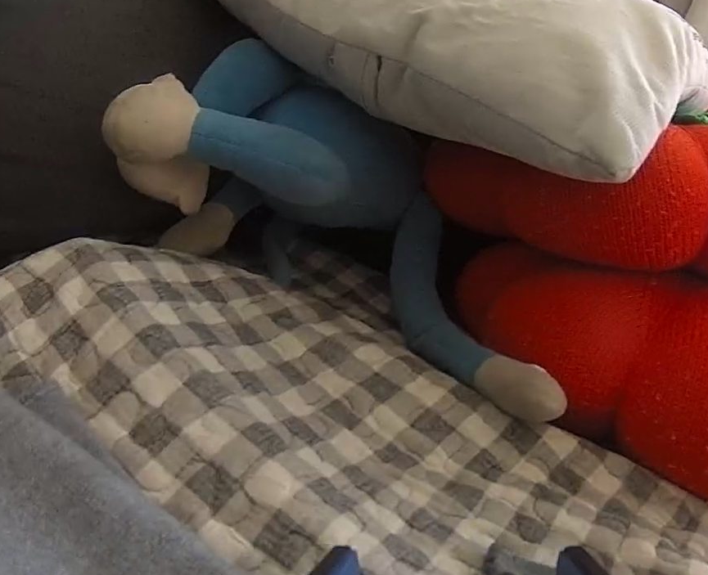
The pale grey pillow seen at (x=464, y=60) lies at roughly 31 centimeters from the camera.
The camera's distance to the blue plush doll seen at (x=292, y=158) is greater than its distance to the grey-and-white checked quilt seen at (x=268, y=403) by 8 centimeters.
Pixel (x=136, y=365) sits 25 centimeters from the camera.
